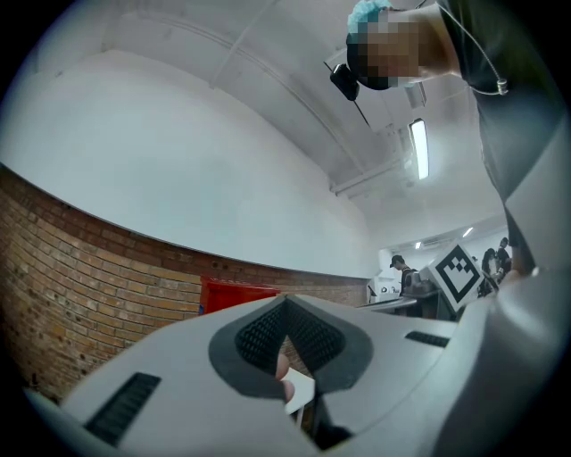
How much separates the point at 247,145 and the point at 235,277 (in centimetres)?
116.5

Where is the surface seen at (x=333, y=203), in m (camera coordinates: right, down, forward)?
(0.810, -0.420, 2.063)

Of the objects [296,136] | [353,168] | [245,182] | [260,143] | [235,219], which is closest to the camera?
[235,219]

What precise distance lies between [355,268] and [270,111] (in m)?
2.702

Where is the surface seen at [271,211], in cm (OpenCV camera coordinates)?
(-9.8, -15.3, 112.8)

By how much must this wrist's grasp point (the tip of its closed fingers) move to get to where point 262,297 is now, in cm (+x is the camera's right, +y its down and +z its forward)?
(-10.3, 26.4, 47.2)

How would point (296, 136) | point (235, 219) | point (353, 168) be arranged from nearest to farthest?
point (235, 219), point (296, 136), point (353, 168)

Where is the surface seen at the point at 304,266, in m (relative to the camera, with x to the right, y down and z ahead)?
(0.204, 0.348, 1.235)

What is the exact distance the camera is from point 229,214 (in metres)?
0.861

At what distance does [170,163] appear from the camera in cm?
64.2

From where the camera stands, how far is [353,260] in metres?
2.106

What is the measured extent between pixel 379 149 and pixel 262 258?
253.7 centimetres

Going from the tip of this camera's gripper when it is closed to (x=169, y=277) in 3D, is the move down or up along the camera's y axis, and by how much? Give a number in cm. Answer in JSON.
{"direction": "down", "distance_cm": 23.0}

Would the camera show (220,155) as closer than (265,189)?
Yes

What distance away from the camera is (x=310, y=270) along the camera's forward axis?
1275 millimetres

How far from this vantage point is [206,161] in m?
0.818

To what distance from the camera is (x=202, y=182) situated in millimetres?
771

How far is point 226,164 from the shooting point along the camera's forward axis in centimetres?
92.6

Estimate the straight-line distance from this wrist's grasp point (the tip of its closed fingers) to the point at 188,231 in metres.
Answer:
0.772

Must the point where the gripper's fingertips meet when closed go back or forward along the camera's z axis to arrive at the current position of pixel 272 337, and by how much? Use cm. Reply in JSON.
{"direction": "back", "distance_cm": 2.5}

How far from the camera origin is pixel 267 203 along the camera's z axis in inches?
44.11

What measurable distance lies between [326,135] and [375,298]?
3.302 m

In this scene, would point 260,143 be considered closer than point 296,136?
Yes

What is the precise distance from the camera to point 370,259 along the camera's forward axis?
290.3 cm

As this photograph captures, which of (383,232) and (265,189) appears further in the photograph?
(383,232)

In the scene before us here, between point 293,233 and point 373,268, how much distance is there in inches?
108.14

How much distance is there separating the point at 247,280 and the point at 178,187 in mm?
797
